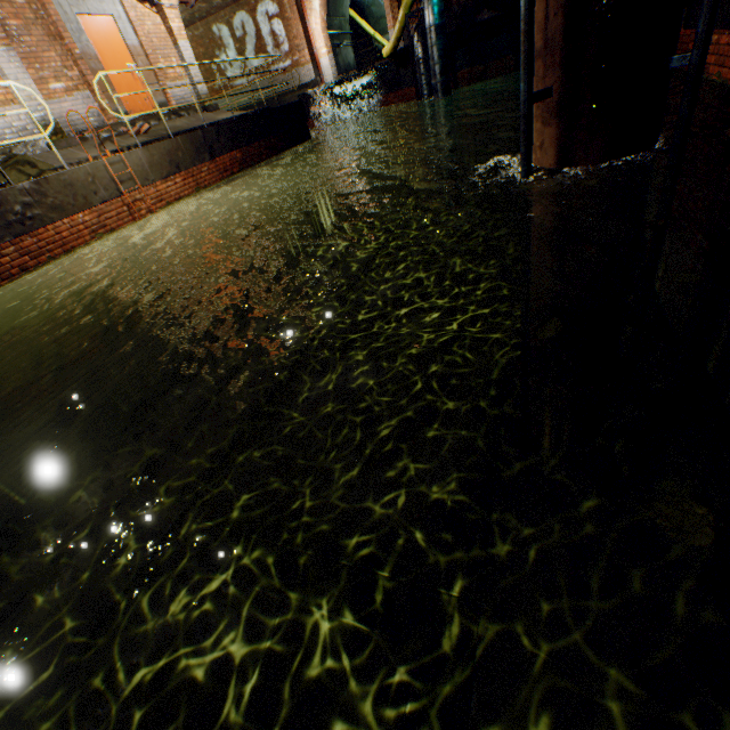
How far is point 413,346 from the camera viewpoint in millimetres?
8609

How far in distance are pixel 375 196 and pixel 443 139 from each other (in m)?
5.24

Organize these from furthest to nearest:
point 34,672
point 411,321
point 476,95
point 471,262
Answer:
1. point 476,95
2. point 471,262
3. point 411,321
4. point 34,672

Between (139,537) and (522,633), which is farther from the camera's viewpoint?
(139,537)

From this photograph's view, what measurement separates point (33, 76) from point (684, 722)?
47.1 ft

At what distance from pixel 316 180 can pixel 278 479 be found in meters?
11.9

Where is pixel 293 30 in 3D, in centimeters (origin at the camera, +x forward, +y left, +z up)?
(1761, 344, 1615)

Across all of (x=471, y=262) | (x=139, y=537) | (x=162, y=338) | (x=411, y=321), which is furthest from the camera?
(x=471, y=262)

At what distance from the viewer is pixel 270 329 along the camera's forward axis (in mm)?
10305

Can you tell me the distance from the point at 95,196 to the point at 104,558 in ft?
21.6

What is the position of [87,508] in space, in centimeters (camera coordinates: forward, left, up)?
(647, 493, -254)

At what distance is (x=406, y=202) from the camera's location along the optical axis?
1739 centimetres

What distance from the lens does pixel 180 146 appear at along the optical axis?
8.72m

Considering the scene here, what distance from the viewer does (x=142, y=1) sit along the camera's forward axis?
33.1 feet

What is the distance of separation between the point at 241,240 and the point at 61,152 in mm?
4205

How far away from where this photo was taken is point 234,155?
10336 mm

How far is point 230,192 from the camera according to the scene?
1026cm

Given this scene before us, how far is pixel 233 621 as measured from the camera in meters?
4.96

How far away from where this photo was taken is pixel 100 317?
7285 millimetres

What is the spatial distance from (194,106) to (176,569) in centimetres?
1308

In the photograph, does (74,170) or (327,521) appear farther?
(74,170)

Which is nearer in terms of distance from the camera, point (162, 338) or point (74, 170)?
point (74, 170)

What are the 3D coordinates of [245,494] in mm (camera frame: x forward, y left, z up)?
(6516, 2128, -2311)
